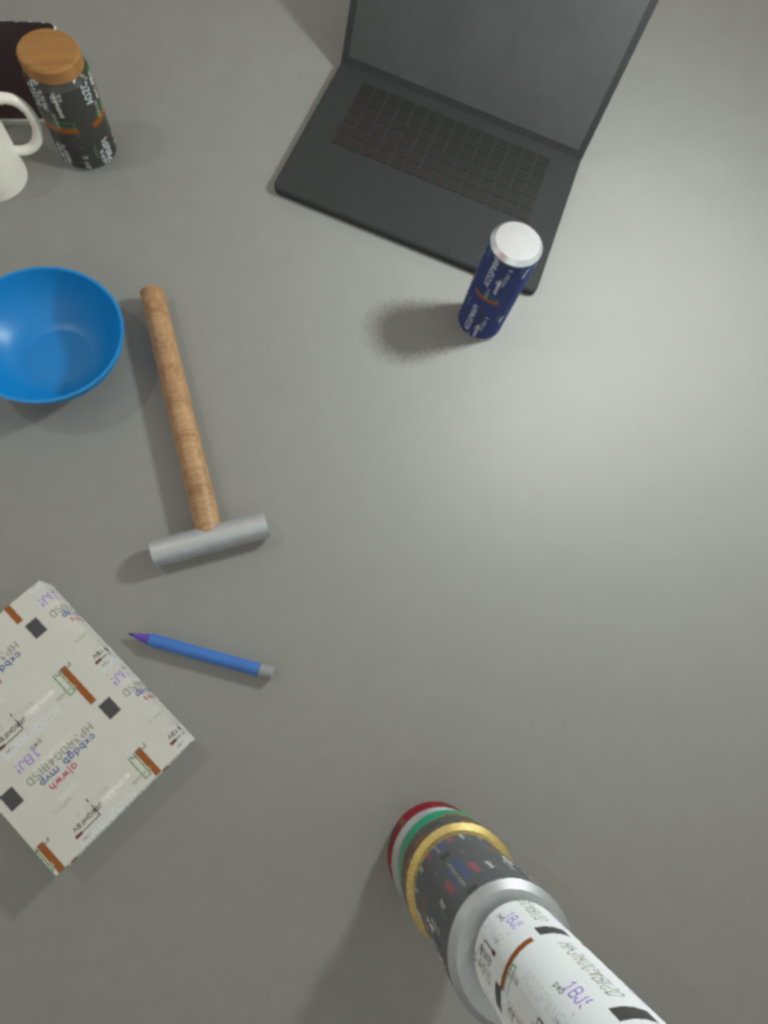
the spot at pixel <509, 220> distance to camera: 73 cm
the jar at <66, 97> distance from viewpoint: 59 cm
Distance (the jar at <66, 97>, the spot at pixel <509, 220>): 50 cm
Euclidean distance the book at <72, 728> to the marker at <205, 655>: 12 cm
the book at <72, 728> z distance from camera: 49 cm
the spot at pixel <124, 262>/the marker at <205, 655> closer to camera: the marker at <205, 655>
